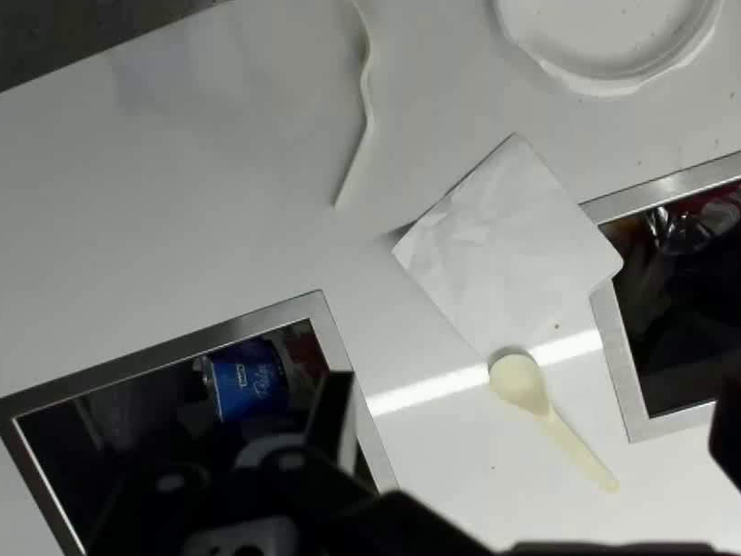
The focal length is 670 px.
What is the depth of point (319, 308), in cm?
48.8
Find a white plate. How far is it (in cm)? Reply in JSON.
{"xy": [606, 44], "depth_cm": 43.2}
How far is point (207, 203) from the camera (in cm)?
47.3
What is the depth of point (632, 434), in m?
0.503
